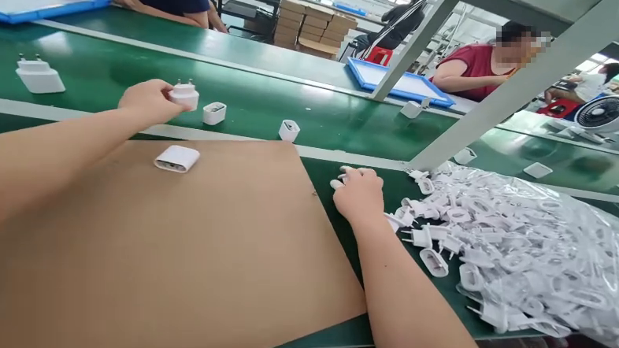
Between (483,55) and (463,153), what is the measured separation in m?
0.914

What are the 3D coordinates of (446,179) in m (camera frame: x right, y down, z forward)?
(0.304, 0.015, 0.552)

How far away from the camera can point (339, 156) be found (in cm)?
53.7

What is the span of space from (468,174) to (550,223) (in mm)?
174

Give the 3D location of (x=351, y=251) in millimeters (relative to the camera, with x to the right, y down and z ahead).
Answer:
(60, 144, 371)

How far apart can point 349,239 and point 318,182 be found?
0.137 metres

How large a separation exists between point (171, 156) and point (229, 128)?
180 mm

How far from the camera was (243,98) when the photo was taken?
0.630 metres

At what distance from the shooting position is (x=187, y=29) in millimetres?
927

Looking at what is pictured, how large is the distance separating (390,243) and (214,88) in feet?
2.136

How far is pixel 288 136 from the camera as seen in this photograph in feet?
1.717

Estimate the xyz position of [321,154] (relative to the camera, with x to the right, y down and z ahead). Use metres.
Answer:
(0.025, -0.056, 0.521)

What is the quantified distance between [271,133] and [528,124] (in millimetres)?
1592

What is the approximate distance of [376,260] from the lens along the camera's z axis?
32.1 cm

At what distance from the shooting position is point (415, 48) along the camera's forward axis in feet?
2.304

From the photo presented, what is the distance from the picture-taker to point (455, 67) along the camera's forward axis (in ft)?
3.951

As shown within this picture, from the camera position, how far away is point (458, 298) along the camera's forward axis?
1.275 feet

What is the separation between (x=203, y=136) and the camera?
444 mm
